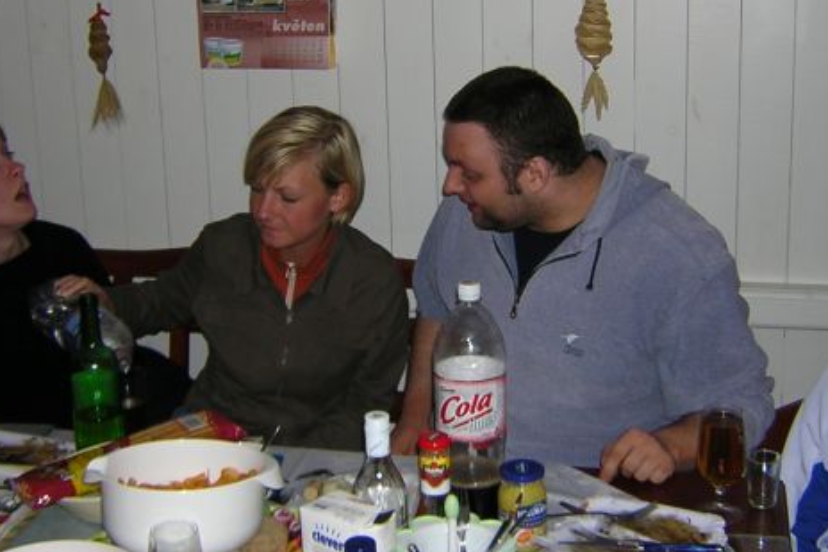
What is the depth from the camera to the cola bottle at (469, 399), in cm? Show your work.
Edge pixels: (471, 281), (469, 513)
Physical span across the line of sight ≈ 33.7 cm
Span in the image = √((471 − 469)² + (513 − 281)²) = 232 px
Focal length ≈ 1190 px
Depth = focal length × physical span ÷ span in the image = 1190 × 33.7 ÷ 232 = 172.9 cm
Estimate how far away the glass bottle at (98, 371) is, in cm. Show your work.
Edge pixels: (92, 294), (99, 444)
Physical span across the line of sight ≈ 23.7 cm
Span in the image = √((99 − 92)² + (444 − 294)²) = 150 px
Depth = focal length × physical span ÷ span in the image = 1190 × 23.7 ÷ 150 = 188.0 cm
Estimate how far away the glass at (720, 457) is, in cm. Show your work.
Edge pixels: (724, 410), (717, 513)
Physical span across the line of sight ≈ 15.0 cm
Span in the image = √((724 − 717)² + (513 − 410)²) = 103 px
Depth = focal length × physical span ÷ span in the image = 1190 × 15.0 ÷ 103 = 173.3 cm
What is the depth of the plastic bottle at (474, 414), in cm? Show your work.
Edge pixels: (471, 281), (469, 513)
Physical span across the line of sight ≈ 33.7 cm
Span in the image = √((471 − 469)² + (513 − 281)²) = 232 px
Depth = focal length × physical span ÷ span in the image = 1190 × 33.7 ÷ 232 = 172.9 cm
